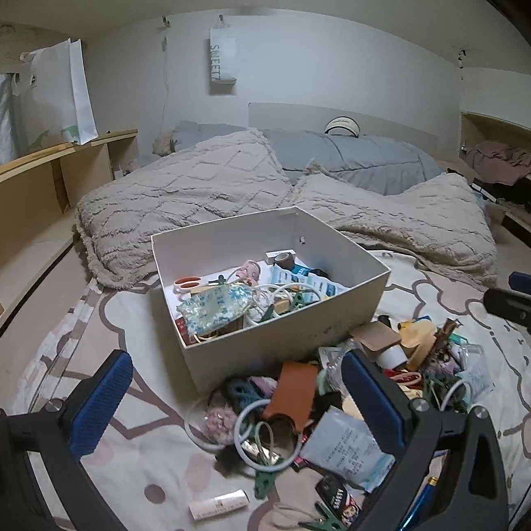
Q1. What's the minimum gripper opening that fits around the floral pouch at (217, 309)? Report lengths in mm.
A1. Roughly 106 mm

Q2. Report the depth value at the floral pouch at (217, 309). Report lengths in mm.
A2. Roughly 339 mm

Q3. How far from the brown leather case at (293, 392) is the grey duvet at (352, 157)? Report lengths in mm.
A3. Roughly 898 mm

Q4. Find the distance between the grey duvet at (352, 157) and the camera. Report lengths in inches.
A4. Roughly 31.7 in

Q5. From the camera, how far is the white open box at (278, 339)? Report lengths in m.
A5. Roughly 0.277 m

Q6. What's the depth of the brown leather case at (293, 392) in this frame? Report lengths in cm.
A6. Roughly 25.1 cm

